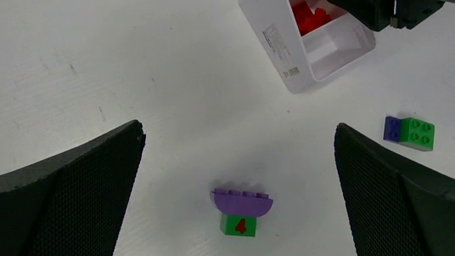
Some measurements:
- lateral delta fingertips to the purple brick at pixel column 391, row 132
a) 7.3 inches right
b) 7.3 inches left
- a)
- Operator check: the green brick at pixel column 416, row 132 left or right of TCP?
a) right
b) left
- a)
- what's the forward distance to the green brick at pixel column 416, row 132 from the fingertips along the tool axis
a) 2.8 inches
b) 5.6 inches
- b)
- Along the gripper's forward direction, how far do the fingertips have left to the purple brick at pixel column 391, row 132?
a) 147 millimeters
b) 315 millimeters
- a)
